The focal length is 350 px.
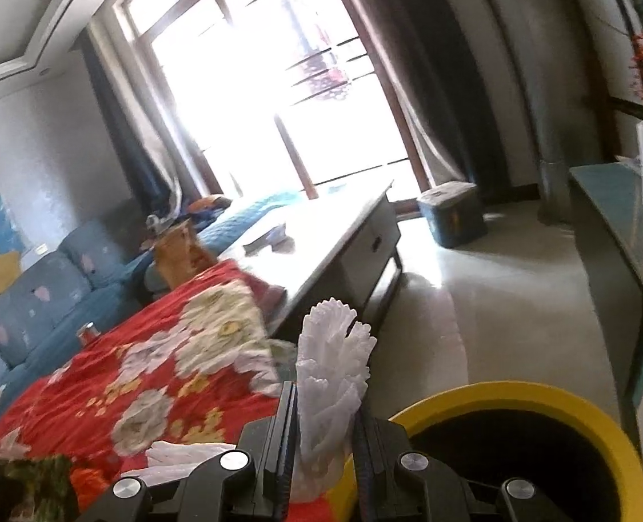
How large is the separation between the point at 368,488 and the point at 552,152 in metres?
1.662

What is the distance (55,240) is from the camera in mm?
2475

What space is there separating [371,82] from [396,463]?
227.9cm

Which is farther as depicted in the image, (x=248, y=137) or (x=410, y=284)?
(x=248, y=137)

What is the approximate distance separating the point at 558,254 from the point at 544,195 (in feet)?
1.162

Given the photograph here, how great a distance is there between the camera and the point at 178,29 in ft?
7.114

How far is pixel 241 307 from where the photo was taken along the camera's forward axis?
514mm

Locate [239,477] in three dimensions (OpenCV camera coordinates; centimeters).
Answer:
(-1.9, 5.0, 6.9)

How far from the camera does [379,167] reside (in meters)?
2.299

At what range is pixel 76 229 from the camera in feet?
8.252

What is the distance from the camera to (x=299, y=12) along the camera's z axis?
75.25 inches

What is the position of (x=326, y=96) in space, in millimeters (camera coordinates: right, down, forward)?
(29, -1114, 2179)

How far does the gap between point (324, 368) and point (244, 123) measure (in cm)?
265.9

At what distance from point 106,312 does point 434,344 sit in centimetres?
188.8

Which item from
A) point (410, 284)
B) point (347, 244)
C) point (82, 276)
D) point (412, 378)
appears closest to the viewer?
point (412, 378)

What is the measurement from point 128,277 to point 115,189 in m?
1.435

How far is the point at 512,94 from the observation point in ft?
4.797

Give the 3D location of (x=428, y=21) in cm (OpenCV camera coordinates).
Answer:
(51.2, -120.0, 137.3)

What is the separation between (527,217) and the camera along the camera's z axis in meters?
1.578

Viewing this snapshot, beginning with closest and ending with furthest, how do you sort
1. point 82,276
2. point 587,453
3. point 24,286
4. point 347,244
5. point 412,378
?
1. point 587,453
2. point 412,378
3. point 347,244
4. point 24,286
5. point 82,276

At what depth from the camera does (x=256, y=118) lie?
241.4cm

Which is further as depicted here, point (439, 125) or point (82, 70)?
point (82, 70)

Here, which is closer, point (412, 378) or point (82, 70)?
point (412, 378)
